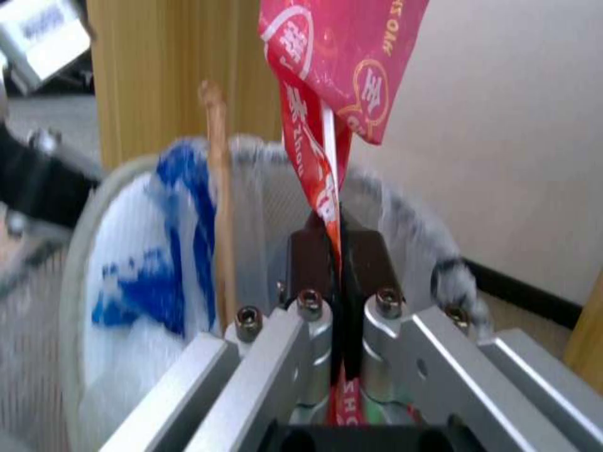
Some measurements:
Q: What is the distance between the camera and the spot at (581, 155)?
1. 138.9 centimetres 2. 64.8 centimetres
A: 2
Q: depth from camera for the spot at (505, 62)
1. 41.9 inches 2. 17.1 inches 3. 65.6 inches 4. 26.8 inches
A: 4
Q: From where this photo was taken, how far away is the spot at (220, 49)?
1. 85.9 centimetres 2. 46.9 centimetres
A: 2
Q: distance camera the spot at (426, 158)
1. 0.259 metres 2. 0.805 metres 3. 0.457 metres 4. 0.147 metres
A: 2
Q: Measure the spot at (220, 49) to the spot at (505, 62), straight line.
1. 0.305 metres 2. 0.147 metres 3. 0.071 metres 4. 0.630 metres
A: 4
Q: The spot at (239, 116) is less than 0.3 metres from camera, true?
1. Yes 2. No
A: 2
